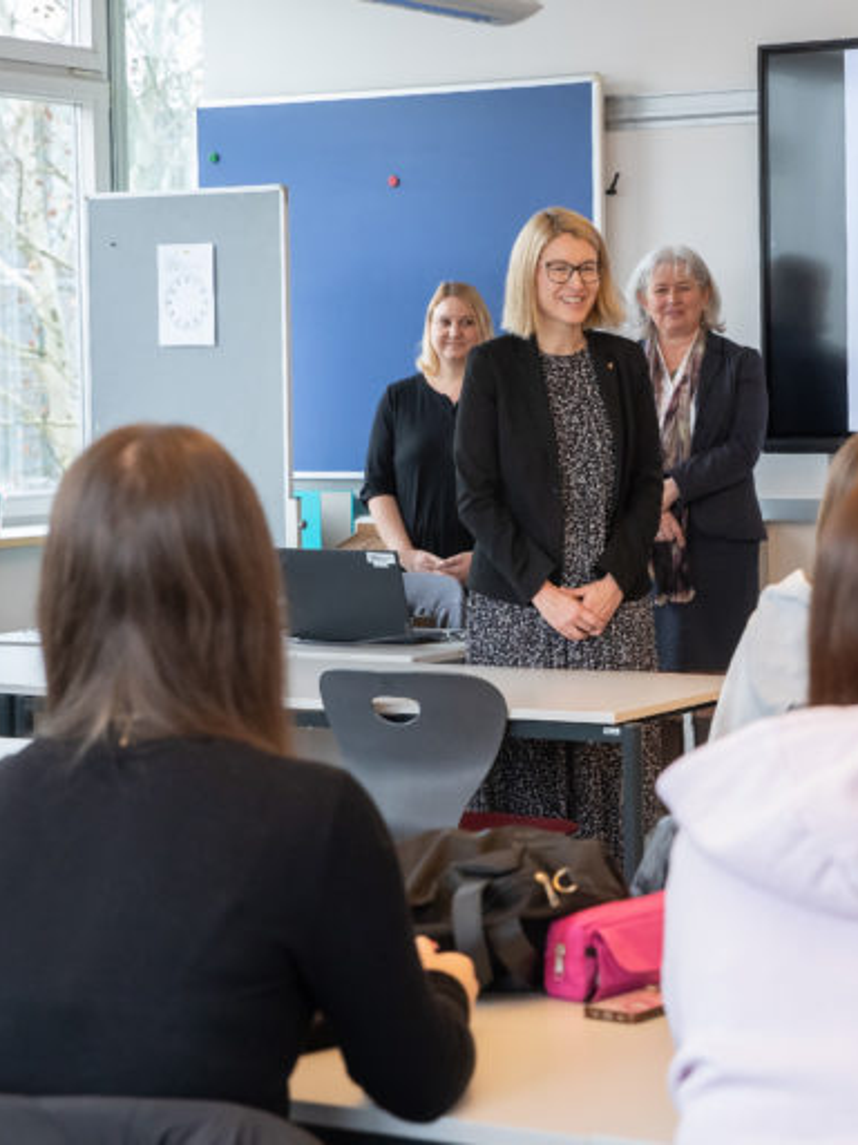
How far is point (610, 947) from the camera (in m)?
2.115
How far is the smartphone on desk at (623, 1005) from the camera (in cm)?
205.9
